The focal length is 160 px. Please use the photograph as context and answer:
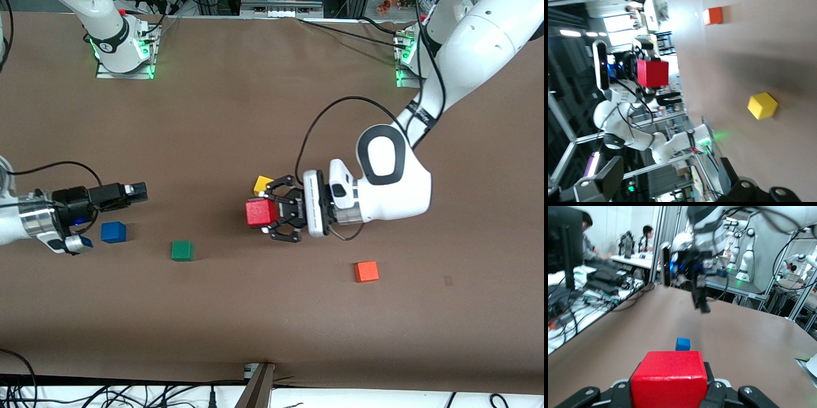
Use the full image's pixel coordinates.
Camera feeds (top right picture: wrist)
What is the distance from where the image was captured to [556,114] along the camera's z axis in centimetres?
144.5

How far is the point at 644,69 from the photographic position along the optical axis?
0.32m

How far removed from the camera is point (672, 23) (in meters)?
1.38

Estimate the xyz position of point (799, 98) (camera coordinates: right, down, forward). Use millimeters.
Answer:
(257, -7, 357)

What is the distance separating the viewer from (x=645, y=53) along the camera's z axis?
36.0 centimetres

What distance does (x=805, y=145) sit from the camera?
37.2 centimetres

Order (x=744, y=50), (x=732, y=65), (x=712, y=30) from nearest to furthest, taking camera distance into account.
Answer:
(x=744, y=50) < (x=732, y=65) < (x=712, y=30)

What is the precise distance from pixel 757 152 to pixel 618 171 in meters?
0.56

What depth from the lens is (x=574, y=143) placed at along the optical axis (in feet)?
5.25

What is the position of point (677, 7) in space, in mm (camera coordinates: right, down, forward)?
(-40, -644, 1103)

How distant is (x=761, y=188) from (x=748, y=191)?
64.1cm

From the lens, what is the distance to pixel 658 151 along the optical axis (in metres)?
0.99

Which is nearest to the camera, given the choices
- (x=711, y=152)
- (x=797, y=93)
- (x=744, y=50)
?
(x=797, y=93)

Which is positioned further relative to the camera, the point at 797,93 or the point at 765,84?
the point at 765,84

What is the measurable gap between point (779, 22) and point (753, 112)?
0.23 m

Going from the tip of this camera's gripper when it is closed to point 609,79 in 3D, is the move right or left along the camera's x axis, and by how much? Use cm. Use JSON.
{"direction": "left", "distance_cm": 16.9}

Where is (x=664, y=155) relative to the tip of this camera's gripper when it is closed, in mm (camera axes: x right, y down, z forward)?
(-104, 268, 819)

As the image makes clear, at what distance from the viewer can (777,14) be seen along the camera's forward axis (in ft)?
1.18

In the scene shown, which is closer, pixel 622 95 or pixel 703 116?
pixel 622 95

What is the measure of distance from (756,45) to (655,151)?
811mm

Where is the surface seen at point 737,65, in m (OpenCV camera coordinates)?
(0.188, -0.125, 0.568)

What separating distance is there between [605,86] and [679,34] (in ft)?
3.25

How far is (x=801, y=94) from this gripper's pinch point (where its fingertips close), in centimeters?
33.4

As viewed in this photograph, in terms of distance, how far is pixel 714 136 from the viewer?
103.1cm

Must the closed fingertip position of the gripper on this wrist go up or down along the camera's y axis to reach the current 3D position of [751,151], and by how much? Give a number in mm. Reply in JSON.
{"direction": "down", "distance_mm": 130}

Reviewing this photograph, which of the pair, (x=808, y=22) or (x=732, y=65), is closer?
(x=808, y=22)

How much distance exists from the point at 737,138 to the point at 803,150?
13.13 inches
